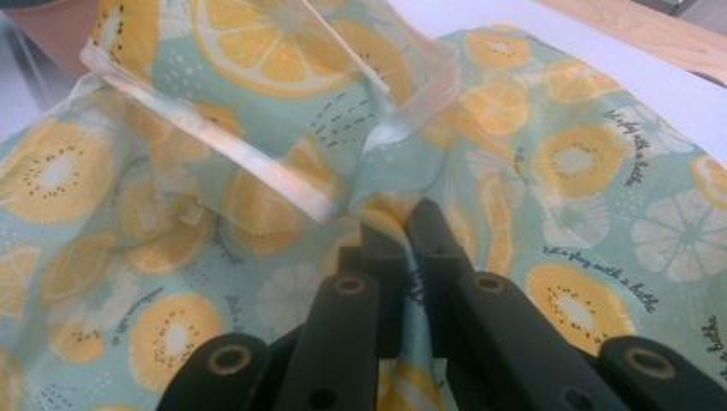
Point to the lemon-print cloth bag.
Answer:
(592, 172)

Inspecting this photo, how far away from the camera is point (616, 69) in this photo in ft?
0.96

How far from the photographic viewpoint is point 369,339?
0.196 feet

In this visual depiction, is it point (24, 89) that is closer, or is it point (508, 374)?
point (508, 374)

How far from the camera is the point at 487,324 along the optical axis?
0.206 ft

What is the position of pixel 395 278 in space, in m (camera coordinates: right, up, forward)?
(0.008, -0.016, 0.084)

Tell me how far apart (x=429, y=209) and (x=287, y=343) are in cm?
6.1

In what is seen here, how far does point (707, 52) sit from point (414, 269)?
0.38 meters

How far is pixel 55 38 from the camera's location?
262 millimetres

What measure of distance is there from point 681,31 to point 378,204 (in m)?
0.38

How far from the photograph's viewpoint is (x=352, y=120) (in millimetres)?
130

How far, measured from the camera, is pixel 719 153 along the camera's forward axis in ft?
0.81

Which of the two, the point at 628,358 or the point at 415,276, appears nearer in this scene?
the point at 628,358

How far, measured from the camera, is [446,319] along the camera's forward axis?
79 millimetres

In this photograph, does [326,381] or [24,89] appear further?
[24,89]

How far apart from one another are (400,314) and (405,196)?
4.1 cm

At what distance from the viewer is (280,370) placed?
6.1 cm

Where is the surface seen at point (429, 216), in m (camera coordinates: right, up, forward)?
(0.019, -0.003, 0.104)
